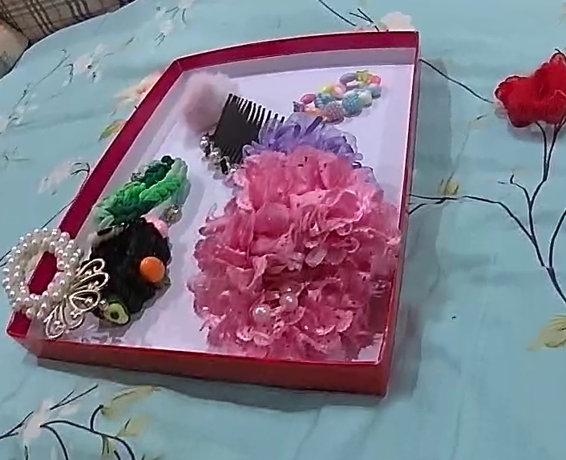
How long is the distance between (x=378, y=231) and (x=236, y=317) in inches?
2.67

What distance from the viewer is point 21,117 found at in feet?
1.720

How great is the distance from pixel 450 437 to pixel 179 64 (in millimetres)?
381

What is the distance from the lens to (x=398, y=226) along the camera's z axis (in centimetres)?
20.6

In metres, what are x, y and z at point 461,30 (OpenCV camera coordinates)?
(0.141, -0.169, 0.362)

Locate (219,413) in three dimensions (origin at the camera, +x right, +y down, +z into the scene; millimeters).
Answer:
(-28, 78, 200)

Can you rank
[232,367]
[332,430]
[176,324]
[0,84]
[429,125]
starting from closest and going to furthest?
[332,430] → [232,367] → [176,324] → [429,125] → [0,84]

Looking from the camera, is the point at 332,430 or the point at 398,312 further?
the point at 398,312

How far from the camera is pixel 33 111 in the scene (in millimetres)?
519

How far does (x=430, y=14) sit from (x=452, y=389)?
0.334m

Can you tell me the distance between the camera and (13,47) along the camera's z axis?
0.657m

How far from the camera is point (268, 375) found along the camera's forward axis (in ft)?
0.643

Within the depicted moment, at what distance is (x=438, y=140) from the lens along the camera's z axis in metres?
0.297

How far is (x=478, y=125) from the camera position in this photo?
0.295 metres

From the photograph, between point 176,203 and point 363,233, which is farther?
point 176,203

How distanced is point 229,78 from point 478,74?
0.207 m

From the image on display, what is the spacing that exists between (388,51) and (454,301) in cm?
24.1

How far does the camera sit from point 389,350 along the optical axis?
187mm

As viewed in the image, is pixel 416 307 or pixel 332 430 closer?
pixel 332 430

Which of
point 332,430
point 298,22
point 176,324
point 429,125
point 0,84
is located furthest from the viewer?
point 0,84

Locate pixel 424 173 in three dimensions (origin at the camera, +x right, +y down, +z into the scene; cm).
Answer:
(8.1, -3.5, 28.0)

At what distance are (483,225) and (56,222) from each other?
29.8 centimetres

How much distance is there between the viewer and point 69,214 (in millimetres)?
306
